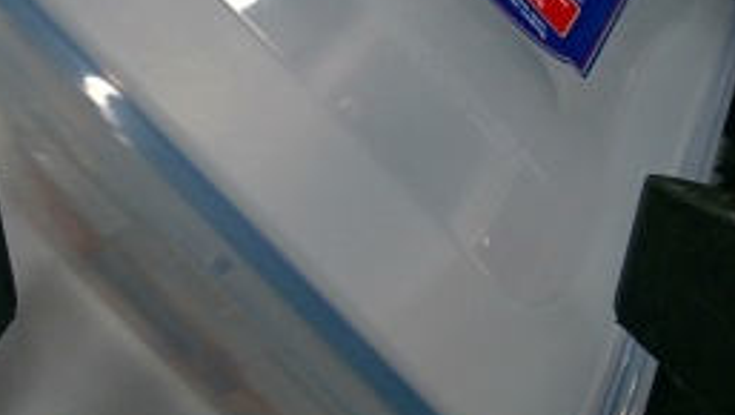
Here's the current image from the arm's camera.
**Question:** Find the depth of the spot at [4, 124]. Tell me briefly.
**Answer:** The spot at [4, 124] is at a depth of 4.9 inches.

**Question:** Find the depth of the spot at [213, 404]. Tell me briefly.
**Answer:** The spot at [213, 404] is at a depth of 5.1 inches.

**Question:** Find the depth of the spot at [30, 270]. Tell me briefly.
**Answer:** The spot at [30, 270] is at a depth of 4.6 inches.

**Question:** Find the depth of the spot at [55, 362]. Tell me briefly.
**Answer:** The spot at [55, 362] is at a depth of 4.5 inches.

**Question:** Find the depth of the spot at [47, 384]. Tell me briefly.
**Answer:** The spot at [47, 384] is at a depth of 4.4 inches.

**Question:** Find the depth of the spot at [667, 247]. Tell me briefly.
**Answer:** The spot at [667, 247] is at a depth of 3.6 inches.

